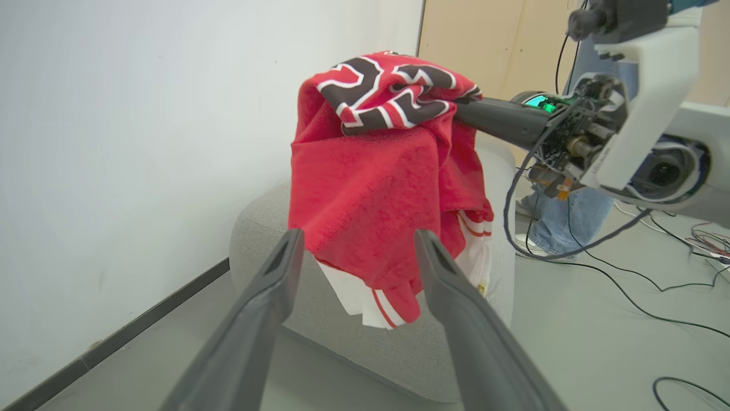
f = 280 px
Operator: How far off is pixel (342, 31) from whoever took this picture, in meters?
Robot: 1.07
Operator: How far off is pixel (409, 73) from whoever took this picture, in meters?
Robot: 0.15
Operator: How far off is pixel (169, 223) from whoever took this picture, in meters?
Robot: 0.69
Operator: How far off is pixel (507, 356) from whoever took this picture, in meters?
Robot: 0.06
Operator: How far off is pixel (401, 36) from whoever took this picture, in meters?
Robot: 1.54
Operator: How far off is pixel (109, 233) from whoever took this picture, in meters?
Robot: 0.57
